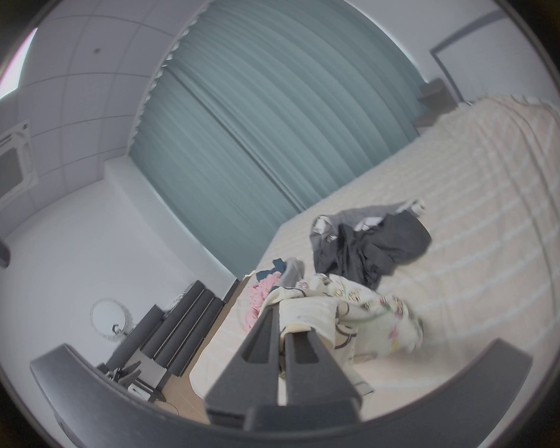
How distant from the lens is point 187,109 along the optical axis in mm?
1318

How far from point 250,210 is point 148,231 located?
1.556 metres

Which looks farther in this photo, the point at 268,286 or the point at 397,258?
the point at 268,286

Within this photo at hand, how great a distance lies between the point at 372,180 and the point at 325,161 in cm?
55.2

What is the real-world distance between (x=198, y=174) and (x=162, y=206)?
0.963 metres

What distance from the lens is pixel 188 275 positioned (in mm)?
1990

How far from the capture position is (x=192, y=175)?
5.604 ft

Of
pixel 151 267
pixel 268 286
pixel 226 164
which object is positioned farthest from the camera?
pixel 151 267

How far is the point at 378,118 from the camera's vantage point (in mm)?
1020

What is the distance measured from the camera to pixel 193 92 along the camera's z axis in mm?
1213

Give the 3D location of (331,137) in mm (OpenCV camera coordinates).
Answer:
(445, -742, 1203)

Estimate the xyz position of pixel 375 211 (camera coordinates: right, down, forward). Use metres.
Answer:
(0.388, -0.049, 0.574)

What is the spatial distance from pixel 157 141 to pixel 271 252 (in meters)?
2.121

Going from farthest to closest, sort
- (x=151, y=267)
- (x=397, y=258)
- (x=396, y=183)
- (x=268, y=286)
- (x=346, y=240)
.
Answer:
(x=151, y=267) > (x=396, y=183) > (x=268, y=286) > (x=346, y=240) > (x=397, y=258)

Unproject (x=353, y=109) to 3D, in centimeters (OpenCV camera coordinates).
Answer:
(61.9, -94.9, 103.9)

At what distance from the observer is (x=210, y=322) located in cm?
174.0

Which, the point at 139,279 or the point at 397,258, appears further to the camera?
the point at 139,279

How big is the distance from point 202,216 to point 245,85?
1.637m

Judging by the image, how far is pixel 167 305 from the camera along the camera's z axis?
168.7 cm

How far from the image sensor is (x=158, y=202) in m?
1.995

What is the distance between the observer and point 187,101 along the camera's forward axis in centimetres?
126.8

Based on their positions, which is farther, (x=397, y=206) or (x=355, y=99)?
(x=355, y=99)

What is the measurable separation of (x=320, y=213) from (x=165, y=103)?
7.215 ft
